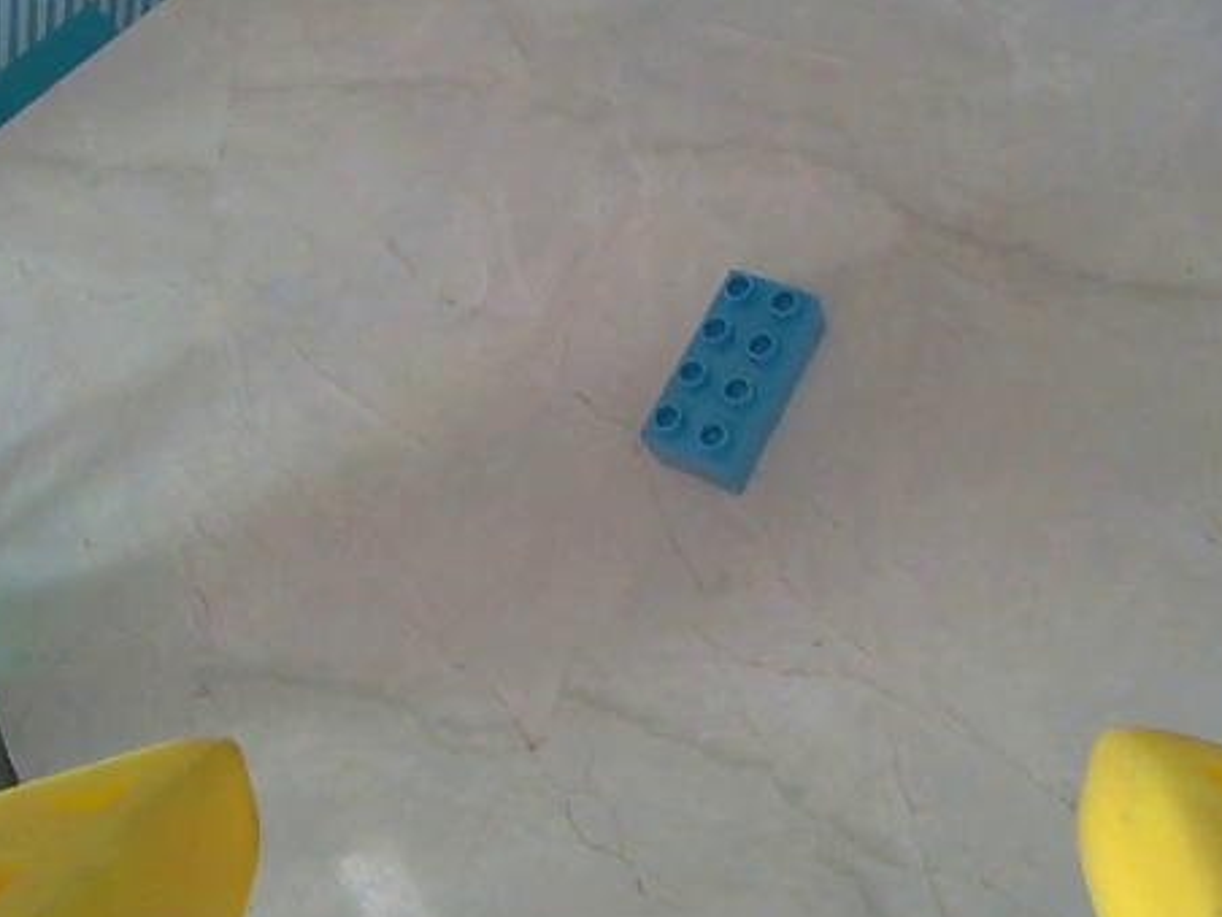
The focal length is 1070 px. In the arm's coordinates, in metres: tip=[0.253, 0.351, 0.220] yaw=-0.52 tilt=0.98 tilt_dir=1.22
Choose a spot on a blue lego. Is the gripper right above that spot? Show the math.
Blue lego: at (709, 426)
Going straight down, the gripper lands at: (863, 909)
Error right in the picture: about -0.031 m
Error up in the picture: about 0.130 m
Picture right, in the arm's axes = (cos(yaw), sin(yaw)) = (cos(-0.52), sin(-0.52)) = (0.868, -0.497)
Picture up, in the arm's axes = (-sin(yaw), cos(yaw)) = (0.497, 0.868)
Move = error right * picture right + error up * picture up = -0.031 * (0.868, -0.497) + 0.130 * (0.497, 0.868) = (0.038, 0.128) m
New position = tip + move = (0.253, 0.351) + (0.038, 0.128) = (0.291, 0.479) m
Distance to move = sqrt(0.038^2 + 0.128^2) = 0.134 m
Lined up (within 0.02 m)? 0.134 >= 0.02, so no
